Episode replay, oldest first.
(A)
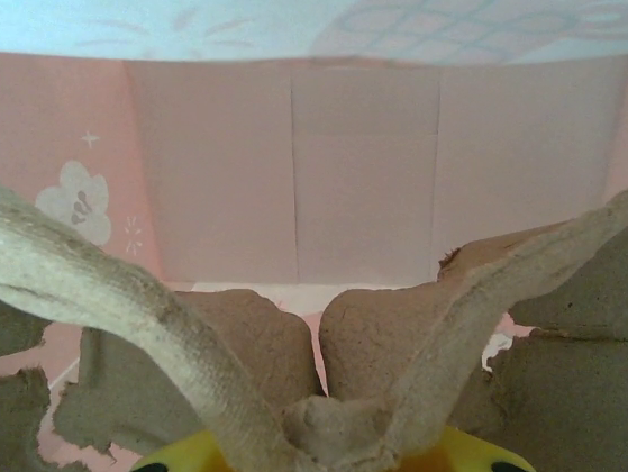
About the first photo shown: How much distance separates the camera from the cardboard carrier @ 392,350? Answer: around 7 cm
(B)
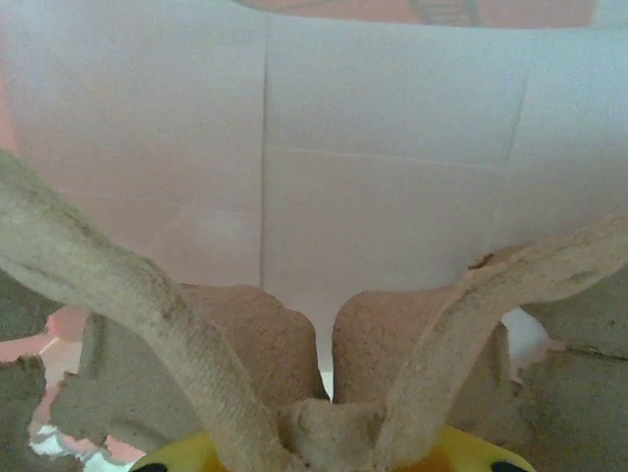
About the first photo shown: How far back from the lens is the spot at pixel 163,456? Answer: around 6 cm
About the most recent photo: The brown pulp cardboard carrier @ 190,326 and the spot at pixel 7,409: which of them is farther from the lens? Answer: the spot at pixel 7,409
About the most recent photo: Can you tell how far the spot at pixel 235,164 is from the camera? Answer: around 12 cm
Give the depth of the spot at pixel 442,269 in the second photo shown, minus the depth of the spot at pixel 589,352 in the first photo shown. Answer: 3 cm
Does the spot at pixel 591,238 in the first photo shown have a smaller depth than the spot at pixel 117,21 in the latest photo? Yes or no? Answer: yes
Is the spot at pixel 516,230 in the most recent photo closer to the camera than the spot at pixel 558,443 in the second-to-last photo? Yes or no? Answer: no
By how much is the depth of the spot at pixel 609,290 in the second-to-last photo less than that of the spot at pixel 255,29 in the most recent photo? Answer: 2 cm
